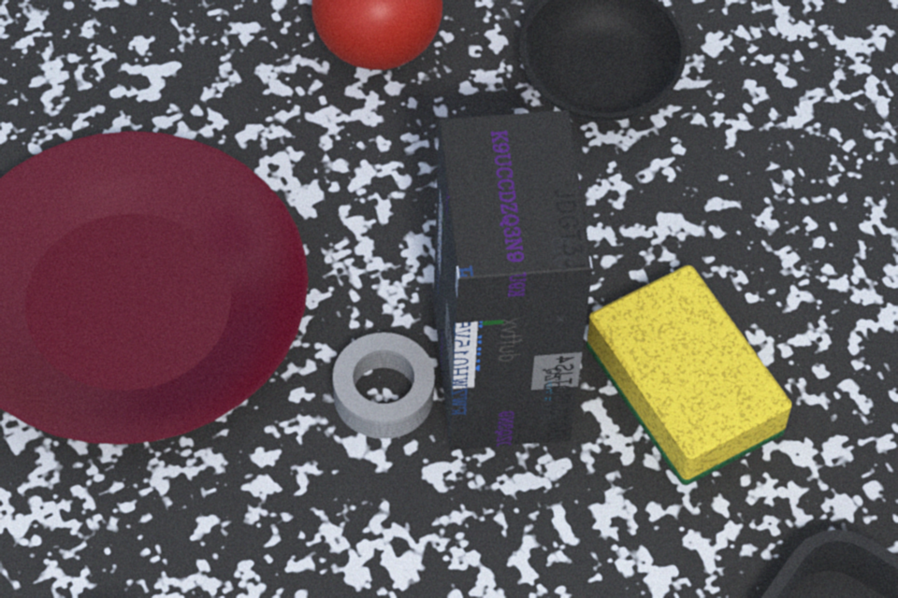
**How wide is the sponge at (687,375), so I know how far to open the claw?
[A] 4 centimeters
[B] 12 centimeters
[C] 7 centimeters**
C

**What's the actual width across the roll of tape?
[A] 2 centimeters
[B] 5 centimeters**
B

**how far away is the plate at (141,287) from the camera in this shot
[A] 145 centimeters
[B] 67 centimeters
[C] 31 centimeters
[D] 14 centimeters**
A

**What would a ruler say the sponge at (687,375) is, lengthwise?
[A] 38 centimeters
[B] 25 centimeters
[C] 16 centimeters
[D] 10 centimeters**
D

